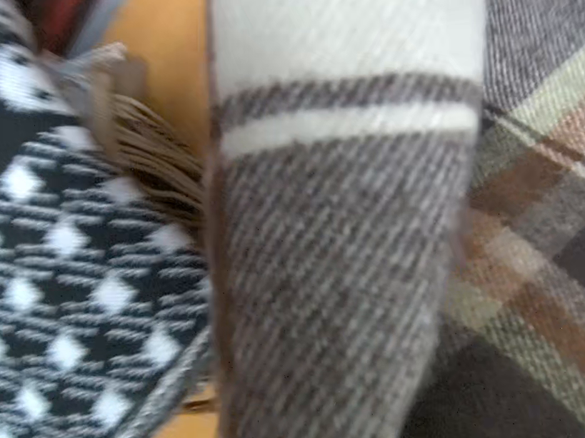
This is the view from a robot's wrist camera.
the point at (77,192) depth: 229 mm.
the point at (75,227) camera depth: 229 mm.
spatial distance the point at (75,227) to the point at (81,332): 50 mm.
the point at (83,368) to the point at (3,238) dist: 76 mm.
